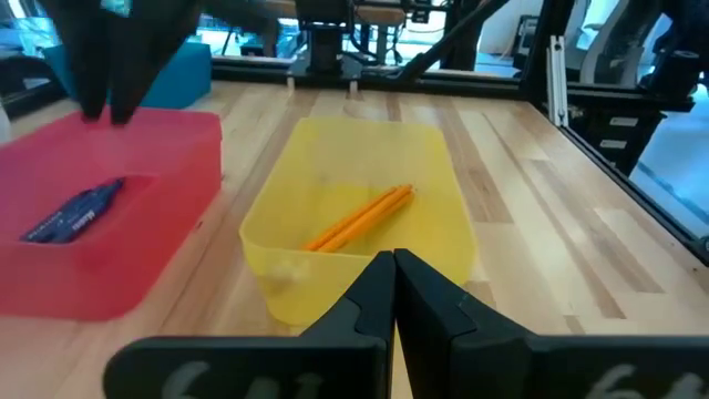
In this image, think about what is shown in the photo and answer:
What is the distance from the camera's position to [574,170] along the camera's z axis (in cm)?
42.5

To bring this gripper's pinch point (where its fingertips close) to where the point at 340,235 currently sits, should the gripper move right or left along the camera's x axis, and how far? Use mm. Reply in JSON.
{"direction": "left", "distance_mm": 23}

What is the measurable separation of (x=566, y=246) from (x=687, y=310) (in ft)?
0.282

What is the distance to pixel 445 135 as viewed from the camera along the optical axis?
0.489 m

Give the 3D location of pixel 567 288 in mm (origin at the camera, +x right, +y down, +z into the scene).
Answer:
(155, 63, 263)

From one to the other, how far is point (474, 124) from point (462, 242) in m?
0.363

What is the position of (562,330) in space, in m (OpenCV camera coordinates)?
(0.133, 0.083, 0.231)

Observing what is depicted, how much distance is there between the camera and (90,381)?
18.6 centimetres

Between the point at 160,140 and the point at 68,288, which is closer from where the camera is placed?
the point at 68,288

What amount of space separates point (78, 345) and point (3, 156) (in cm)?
15.1

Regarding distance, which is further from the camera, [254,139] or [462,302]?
[254,139]

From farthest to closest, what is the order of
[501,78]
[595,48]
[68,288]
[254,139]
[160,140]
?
[595,48] → [501,78] → [254,139] → [160,140] → [68,288]

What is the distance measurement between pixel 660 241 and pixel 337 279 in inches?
12.23

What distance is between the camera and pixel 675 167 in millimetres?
2131

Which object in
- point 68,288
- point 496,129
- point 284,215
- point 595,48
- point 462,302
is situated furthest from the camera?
point 595,48

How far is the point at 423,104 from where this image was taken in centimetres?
58.9

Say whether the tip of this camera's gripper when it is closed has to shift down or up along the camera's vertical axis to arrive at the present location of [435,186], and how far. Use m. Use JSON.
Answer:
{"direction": "up", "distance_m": 0.033}

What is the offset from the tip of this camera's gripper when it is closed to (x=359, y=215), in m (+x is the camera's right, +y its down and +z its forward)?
(-0.009, -0.009, 0.182)

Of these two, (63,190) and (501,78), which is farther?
(501,78)

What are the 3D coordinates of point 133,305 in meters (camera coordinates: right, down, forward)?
(-0.141, 0.064, 0.223)

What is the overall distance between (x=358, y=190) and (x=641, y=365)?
325 millimetres

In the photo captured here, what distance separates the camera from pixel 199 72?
544mm

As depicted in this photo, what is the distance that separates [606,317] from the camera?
0.798 feet

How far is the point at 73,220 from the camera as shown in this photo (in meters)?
0.279

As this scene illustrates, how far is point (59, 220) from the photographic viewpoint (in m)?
0.279

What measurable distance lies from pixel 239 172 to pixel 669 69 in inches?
29.09

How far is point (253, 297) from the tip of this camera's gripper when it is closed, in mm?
159
